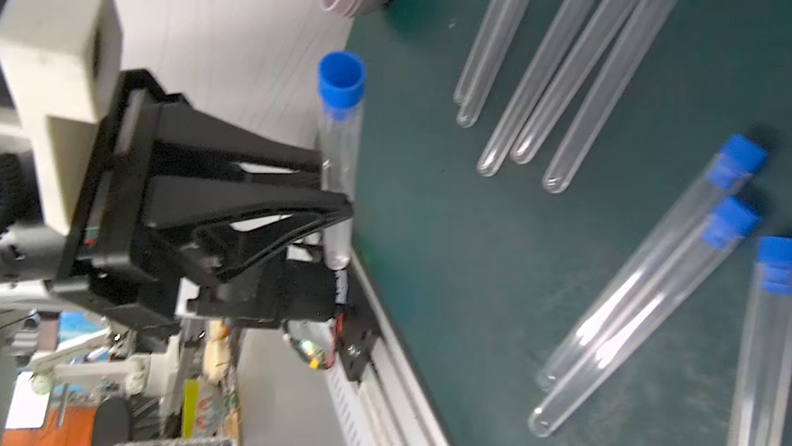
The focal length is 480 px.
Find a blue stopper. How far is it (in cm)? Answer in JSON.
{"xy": [343, 66], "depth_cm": 17.2}
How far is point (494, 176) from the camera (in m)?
0.359
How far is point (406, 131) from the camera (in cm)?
48.5
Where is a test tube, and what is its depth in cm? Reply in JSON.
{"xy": [728, 225], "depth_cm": 20.8}
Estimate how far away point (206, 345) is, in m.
0.920
